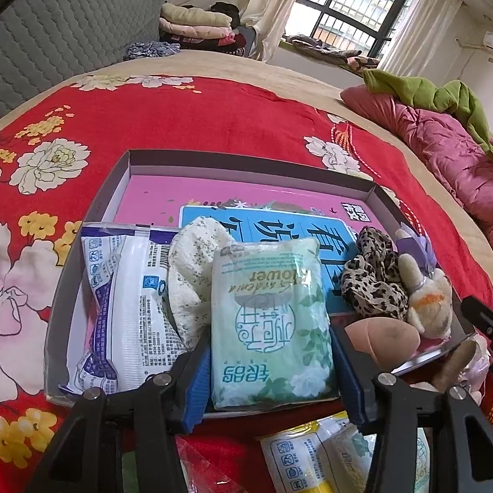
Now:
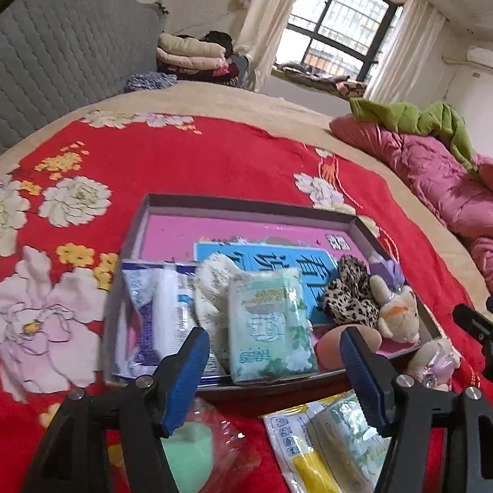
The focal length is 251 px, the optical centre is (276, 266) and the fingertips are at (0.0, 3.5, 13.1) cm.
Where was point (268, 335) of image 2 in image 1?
[267, 342]
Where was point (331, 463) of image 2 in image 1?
out of view
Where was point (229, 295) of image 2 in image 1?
[213, 276]
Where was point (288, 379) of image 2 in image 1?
[295, 404]
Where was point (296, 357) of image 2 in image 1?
[307, 376]
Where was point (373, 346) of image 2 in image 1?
[410, 346]
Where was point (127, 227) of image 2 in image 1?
[98, 188]
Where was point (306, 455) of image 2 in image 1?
[314, 489]
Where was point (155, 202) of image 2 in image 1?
[136, 159]
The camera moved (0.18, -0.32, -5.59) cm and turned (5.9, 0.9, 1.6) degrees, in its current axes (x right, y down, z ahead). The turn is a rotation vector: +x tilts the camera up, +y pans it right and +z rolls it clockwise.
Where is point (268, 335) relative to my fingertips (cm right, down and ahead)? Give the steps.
In image 1: (267, 342)
Lens distortion: small
Without the rotation = (267, 342) rotated by (-5.9, -0.9, -1.6) degrees = (265, 372)
Shift in y = 372 − 335 = 37 px
Pixels from centre = 372 − 266 = 106 px
Depth = (focal length × move down − pixels from centre × move ahead) ÷ shift = (251 × (-0.32) − 106 × (-5.59)) ÷ 37 = (-80.32 − (-592.54)) ÷ 37 = 512.22 ÷ 37 = 13.8 cm
Right of the camera ≈ -0.4 cm
Down from the camera ≈ 4.0 cm
Offset = (right, down, depth) − fingertips = (-0.4, 4.0, 13.8) − (0.0, 3.5, 13.1) = (-0.4, 0.5, 0.7) cm
Would closing now pinch that exact spot? maybe
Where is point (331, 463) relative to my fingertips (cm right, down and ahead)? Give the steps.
In image 1: out of view, so can't triangulate
Depth ≈ 13.2 cm
Right of the camera ≈ 3.9 cm
Down from the camera ≈ 13.8 cm
Offset = (right, down, depth) − fingertips = (3.9, 13.8, 13.2) − (0.0, 3.5, 13.1) = (3.9, 10.3, 0.1) cm
Would closing now pinch that exact spot? no
